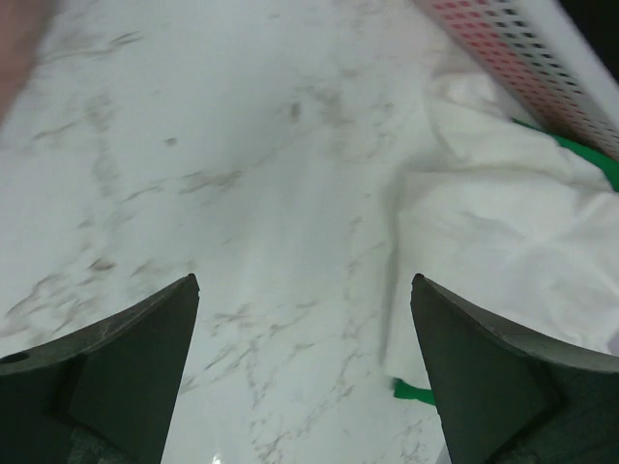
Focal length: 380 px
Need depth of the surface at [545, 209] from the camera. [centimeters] roughly 28.3 centimeters
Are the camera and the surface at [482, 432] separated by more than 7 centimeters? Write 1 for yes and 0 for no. 1
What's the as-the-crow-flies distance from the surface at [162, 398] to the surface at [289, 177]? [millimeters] roughly 170 millimeters
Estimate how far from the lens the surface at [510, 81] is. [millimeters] roughly 280 millimeters
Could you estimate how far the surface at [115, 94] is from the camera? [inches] roughly 8.0 inches
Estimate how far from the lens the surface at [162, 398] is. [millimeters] roughly 114 millimeters
